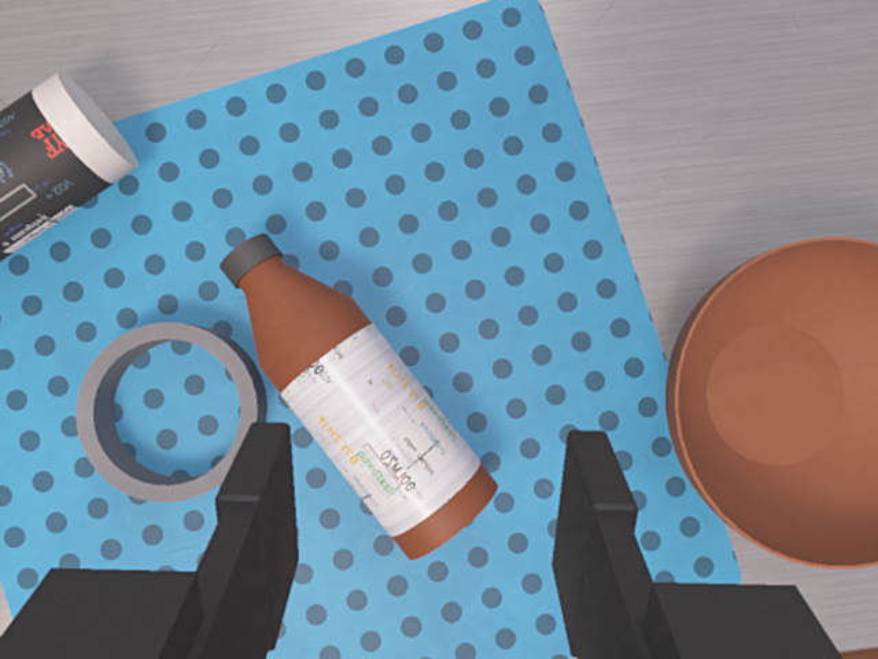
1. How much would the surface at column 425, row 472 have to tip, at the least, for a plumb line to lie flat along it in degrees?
77°
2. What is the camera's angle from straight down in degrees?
3°
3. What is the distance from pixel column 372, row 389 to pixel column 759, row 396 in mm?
220 millimeters
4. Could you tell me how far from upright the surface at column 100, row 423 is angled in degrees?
1°
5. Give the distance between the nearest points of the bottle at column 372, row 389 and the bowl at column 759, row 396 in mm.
89 millimeters
